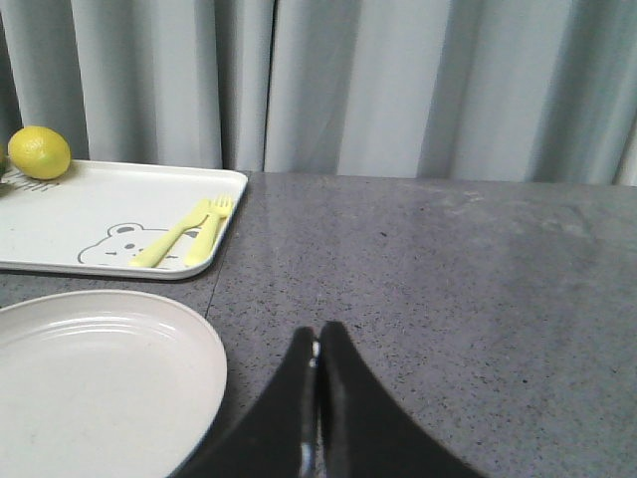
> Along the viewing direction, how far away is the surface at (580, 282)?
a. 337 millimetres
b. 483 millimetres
b
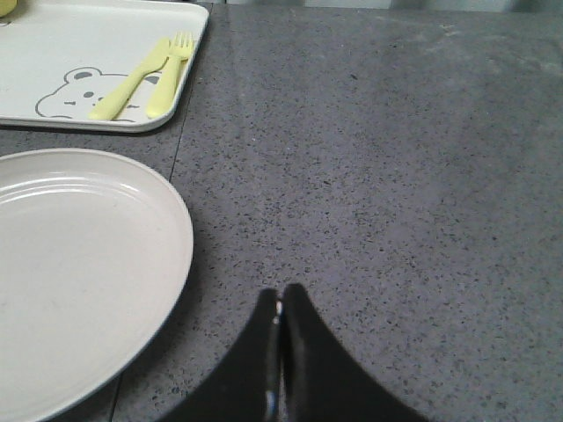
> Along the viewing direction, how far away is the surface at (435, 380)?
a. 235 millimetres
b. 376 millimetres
a
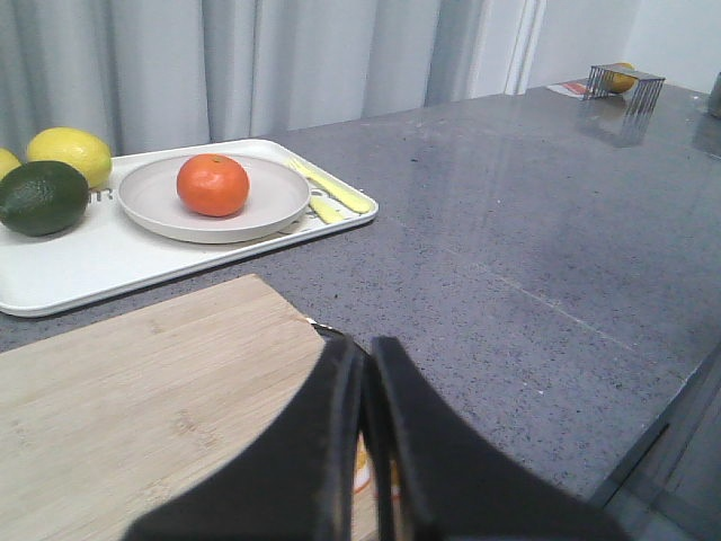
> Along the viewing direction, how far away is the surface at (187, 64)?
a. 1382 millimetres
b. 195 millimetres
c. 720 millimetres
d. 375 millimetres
c
